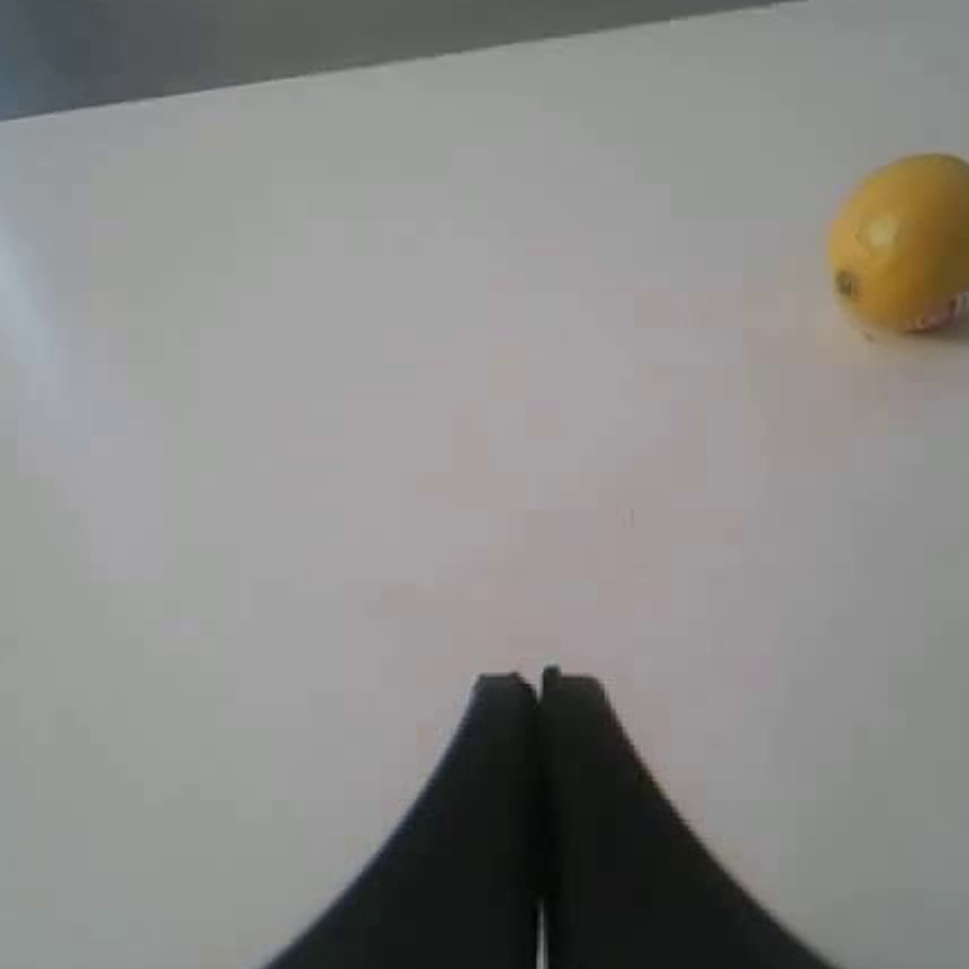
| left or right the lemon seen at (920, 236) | right |
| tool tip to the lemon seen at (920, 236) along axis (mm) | 269 |
